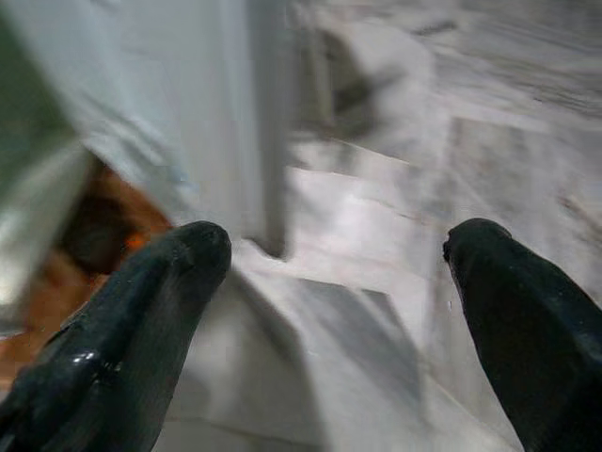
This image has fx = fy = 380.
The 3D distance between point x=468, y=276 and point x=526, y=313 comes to 2.3 centimetres.
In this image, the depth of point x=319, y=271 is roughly 87.0 centimetres.
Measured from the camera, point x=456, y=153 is 108.2 centimetres away.
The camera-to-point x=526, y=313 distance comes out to 6.8 centimetres.
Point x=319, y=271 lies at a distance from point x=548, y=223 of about 60.4 centimetres.
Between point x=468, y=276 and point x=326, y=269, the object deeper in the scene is point x=326, y=269.
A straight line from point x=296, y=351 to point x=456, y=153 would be 71.4 centimetres long.
